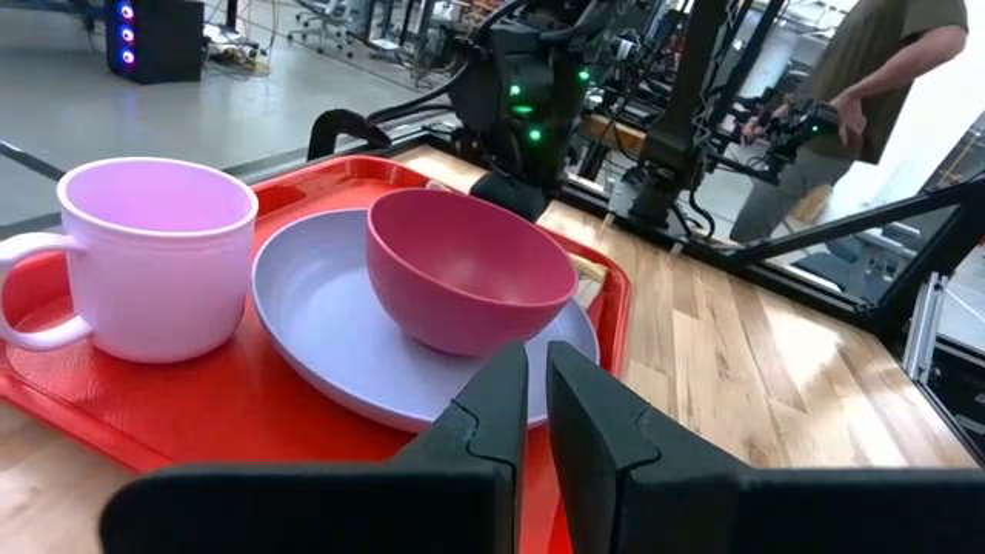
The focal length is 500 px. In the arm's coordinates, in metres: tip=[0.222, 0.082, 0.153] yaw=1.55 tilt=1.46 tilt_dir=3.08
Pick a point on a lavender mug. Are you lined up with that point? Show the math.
Lavender mug: pixel (159, 214)
Where the gripper would land if lowered vertically: below the picture
Offset right in the picture ≈ -0.192 m
Offset up in the picture ≈ 0.190 m
Picture right, in the arm's axes = (cos(yaw), sin(yaw)) = (cos(1.55), sin(1.55)) = (0.021, 1.000)
Picture up, in the arm's axes = (-sin(yaw), cos(yaw)) = (-1.000, 0.021)
Move = offset right × picture right + offset up × picture up = -0.192 × (0.021, 1.000) + 0.190 × (-1.000, 0.021) = (-0.194, -0.188) m
New position = tip + move = (0.222, 0.082) + (-0.194, -0.188) = (0.028, -0.106) m
Distance to move = √((-0.194)² + (-0.188)²) = 0.270 m
Lined up (within 0.02 m)? 0.270 ≥ 0.02, so no
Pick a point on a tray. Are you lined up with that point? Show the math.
Tray: pixel (223, 407)
Where the gripper would land if lowered vertically: below the picture
Offset right in the picture ≈ -0.119 m
Offset up in the picture ≈ 0.122 m
Picture right, in the arm's axes = (cos(yaw), sin(yaw)) = (cos(1.55), sin(1.55)) = (0.021, 1.000)
Picture up, in the arm's axes = (-sin(yaw), cos(yaw)) = (-1.000, 0.021)
Move = offset right × picture right + offset up × picture up = -0.119 × (0.021, 1.000) + 0.122 × (-1.000, 0.021) = (-0.124, -0.116) m
New position = tip + move = (0.222, 0.082) + (-0.124, -0.116) = (0.098, -0.034) m
Distance to move = √((-0.124)² + (-0.116)²) = 0.170 m
Lined up (within 0.02 m)? 0.170 ≥ 0.02, so no
